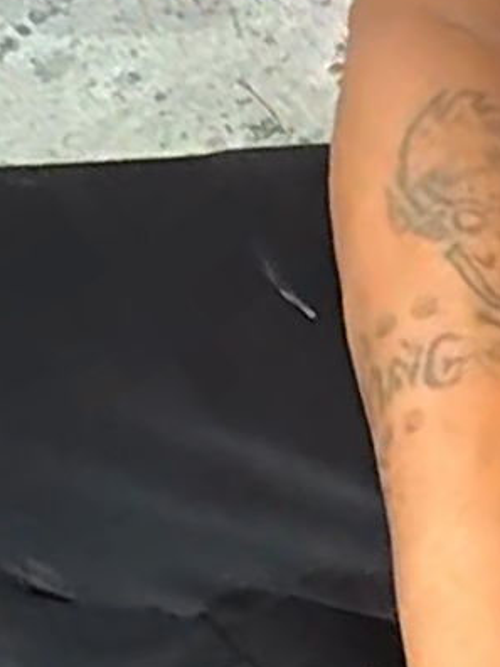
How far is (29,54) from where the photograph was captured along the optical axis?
1042mm

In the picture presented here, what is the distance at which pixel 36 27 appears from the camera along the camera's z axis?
1071mm

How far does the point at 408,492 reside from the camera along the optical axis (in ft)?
0.798

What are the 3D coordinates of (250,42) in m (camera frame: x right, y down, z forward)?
(0.001, -0.297, 1.031)

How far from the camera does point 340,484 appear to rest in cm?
28.6

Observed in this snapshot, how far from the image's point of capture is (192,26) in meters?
1.045

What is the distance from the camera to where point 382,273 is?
273 mm

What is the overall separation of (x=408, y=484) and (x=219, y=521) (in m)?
0.060

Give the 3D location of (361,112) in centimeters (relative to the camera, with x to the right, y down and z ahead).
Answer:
(3.4, -6.7, 30.3)

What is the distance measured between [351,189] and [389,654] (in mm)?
207

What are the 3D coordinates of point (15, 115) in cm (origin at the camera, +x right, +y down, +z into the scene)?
(-21.8, -20.6, 97.5)

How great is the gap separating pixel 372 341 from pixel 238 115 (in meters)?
0.730

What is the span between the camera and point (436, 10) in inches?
11.68

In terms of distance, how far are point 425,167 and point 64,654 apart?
175 mm

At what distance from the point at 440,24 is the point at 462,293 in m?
0.090

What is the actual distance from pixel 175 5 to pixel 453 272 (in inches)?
34.62

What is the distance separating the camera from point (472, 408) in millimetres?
245

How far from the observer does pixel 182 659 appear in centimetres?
32.2
